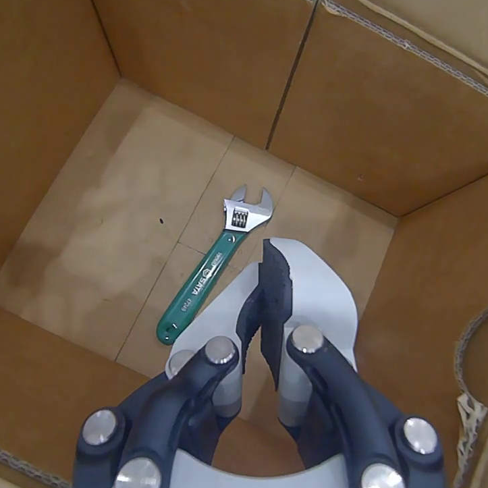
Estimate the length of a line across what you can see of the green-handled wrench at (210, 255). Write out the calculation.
Real size ~ 12.9 cm
Edge pixels: (156, 327), (250, 204)
Size in the image = sqrt((250 - 156)**2 + (327 - 204)**2) = 155 px
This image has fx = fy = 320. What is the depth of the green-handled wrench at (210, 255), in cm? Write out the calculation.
Distance from the camera = focal length * real size / size in the image = 320 * 12.9 / 155 = 26.6 cm
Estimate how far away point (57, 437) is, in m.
0.135
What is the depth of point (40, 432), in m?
0.133
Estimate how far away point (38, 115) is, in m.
0.215
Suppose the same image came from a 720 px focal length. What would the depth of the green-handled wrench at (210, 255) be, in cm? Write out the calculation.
Distance from the camera = focal length * real size / size in the image = 720 * 12.9 / 155 = 59.9 cm
